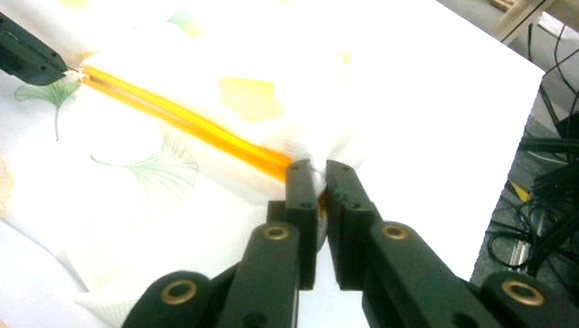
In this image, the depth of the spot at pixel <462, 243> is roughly 0.229 m.
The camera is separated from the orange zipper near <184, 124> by 0.192 m.
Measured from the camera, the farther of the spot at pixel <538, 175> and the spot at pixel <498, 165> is the spot at pixel <538, 175>.
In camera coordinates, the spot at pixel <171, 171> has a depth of 0.195 m.
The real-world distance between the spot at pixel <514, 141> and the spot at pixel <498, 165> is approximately 0.043 m.
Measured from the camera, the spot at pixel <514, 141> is 0.292 m away.
